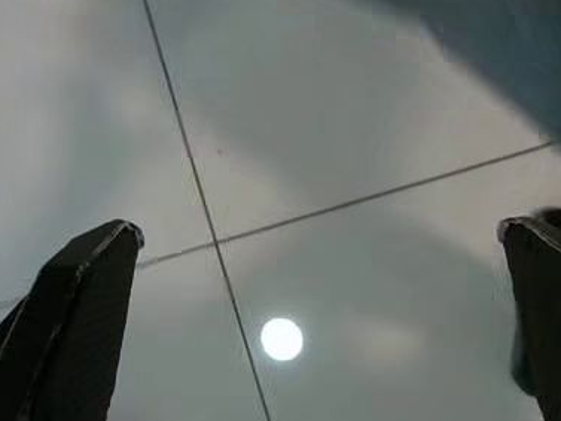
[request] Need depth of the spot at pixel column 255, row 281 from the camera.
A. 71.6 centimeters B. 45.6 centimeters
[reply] A
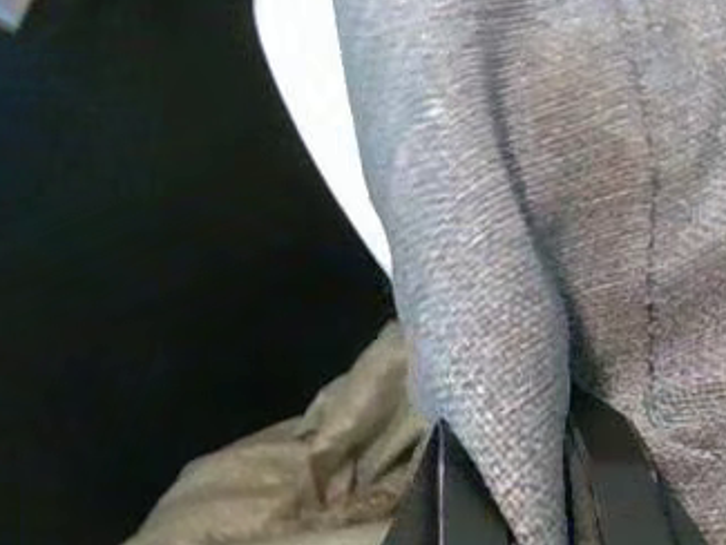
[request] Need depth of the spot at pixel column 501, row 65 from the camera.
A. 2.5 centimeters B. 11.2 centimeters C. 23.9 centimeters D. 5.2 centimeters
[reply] B
